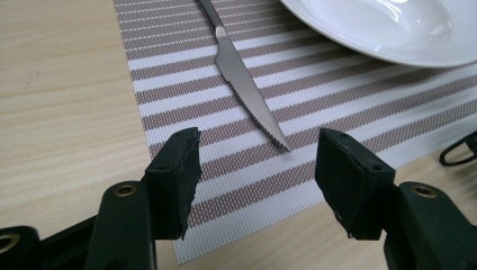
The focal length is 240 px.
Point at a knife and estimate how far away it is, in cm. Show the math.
Position in the image: (242, 84)
Opposite edges: (227, 84), (249, 72)
Apparent span = √((249 - 227)² + (84 - 72)²) = 25 px
True span ≈ 2.0 cm
Distance = focal length · true span / apparent span = 240 · 2.0 / 25 = 19.2 cm
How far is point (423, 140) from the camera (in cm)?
18.3
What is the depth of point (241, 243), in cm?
13.0
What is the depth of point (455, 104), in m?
0.208
